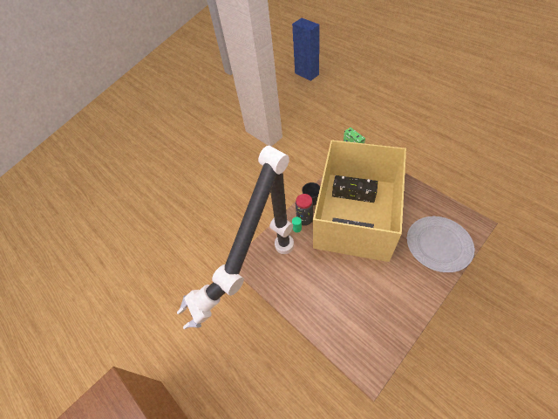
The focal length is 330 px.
- viewer distance to the surface at (354,137) (meters): 1.41
- the box at (355,188) distance from lens (meters): 1.39
- camera-to-jar at (304,209) distance (meters): 1.30
- camera-nearest of the surface at (334,135) and the plate at (440,243): plate at (440,243)
- sensor-to-surface at (399,214) distance (meters): 1.16
- point-to-point distance the surface at (355,246)–the jar at (304,209) (meters): 0.24
- distance camera to the surface at (426,224) (meters): 1.34
- depth reading for the surface at (355,246) (meters): 1.24
